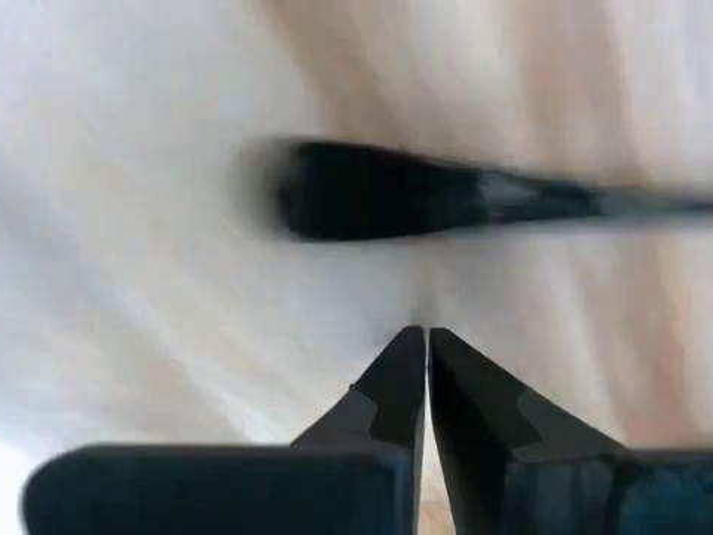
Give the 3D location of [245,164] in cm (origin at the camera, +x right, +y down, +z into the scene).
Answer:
(-2.0, -1.8, 8.7)

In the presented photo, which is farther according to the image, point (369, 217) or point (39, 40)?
point (369, 217)

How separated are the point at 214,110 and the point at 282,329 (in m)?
0.046

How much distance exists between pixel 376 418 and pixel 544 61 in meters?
0.068

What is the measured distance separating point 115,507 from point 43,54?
70 millimetres

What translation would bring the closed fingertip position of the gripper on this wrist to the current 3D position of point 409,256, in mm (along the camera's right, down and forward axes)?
(-5, -20, -8)

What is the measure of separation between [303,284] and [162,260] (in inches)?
1.08

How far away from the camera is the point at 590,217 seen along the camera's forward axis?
0.101 metres

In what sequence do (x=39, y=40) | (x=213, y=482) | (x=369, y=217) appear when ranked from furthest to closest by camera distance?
(x=369, y=217)
(x=39, y=40)
(x=213, y=482)

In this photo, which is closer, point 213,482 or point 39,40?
point 213,482

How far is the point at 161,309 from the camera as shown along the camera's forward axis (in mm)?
99

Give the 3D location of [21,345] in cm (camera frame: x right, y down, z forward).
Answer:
(-6.6, 1.5, 9.9)

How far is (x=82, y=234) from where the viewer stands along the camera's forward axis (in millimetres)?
90

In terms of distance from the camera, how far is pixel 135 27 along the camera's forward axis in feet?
0.246

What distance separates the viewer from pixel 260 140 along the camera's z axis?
85 mm

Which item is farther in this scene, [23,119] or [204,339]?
[204,339]

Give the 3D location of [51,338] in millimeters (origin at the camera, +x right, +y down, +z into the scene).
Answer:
(-61, 14, 99)

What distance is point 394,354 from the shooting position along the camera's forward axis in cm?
8.8

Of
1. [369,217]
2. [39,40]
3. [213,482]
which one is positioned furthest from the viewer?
[369,217]

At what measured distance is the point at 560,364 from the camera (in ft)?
0.397

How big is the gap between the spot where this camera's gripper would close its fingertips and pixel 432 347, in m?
0.015

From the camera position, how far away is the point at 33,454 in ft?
0.370

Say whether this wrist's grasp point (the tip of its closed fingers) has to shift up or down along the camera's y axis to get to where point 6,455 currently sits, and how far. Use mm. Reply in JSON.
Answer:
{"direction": "down", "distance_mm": 24}

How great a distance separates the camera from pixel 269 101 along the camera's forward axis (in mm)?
82

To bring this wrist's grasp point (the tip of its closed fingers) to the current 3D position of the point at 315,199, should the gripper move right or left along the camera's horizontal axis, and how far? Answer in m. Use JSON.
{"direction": "left", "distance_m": 0.024}

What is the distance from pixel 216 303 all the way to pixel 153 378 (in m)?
0.024

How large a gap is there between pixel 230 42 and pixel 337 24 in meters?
0.017
